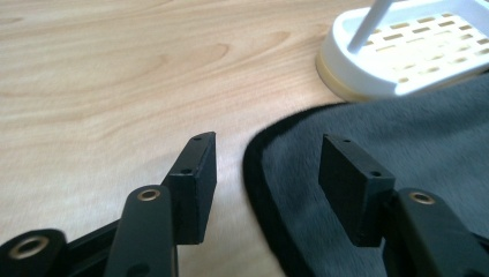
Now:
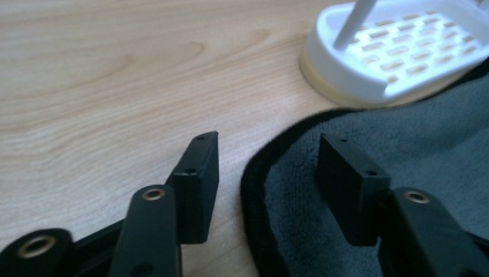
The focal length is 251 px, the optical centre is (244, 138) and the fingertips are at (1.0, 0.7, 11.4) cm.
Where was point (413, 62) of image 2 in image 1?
[425, 64]
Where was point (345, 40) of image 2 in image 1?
[359, 43]
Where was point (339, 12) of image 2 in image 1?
[355, 16]
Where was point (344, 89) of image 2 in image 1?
[356, 88]
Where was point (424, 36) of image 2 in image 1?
[439, 39]
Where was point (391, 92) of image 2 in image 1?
[401, 92]
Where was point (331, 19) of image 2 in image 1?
[347, 22]
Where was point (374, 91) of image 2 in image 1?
[384, 91]
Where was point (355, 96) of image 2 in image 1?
[366, 95]
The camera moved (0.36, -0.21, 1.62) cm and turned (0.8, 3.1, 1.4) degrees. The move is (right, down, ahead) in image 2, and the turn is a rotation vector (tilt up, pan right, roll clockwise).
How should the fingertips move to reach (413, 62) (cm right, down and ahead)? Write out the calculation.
Same point in image 1: (425, 64)
Lens distortion: small
Without the rotation = (425, 64) rotated by (-0.8, -3.1, -1.4) degrees = (403, 66)
Disparity in x = 403 − 413 = -10 px
Pixels from centre = 403 − 244 = 159 px
Depth = (focal length × move right − pixels from centre × move ahead) / disparity = (251 × 0.36 − 159 × 1.62) / (-10) = (90.36 − 257.58) / (-10) = -167.22 / (-10) = 16.7 cm
Right of the camera = (x − centre x) × depth / focal length = (413 − 244) × 16.7 / 251 = 11.2 cm
Down from the camera = (y − centre y) × depth / focal length = (62 − 138) × 16.7 / 251 = -5.1 cm
Offset = (right, down, depth) − fingertips = (11.2, -5.1, 16.7) − (1.0, 0.7, 11.4) = (10.2, -5.8, 5.3) cm
If I closed now, would that point be between the fingertips? no
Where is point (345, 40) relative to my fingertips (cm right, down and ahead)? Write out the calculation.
Same point in image 1: (359, 43)
Lens distortion: small
Without the rotation = (359, 43) rotated by (-0.8, -3.1, -1.4) degrees = (340, 47)
Disparity in y = 47 − 40 = 7 px, too small to triangulate
Depth by eye ≈ 12.7 cm
Right of the camera = (x − centre x) × depth / focal length = (345 − 244) × 12.7 / 251 = 5.1 cm
Down from the camera = (y − centre y) × depth / focal length = (40 − 138) × 12.7 / 251 = -5.0 cm
Offset = (right, down, depth) − fingertips = (5.1, -5.0, 12.7) − (1.0, 0.7, 11.4) = (4.1, -5.7, 1.3) cm
If I closed now, would that point be between the fingertips? no
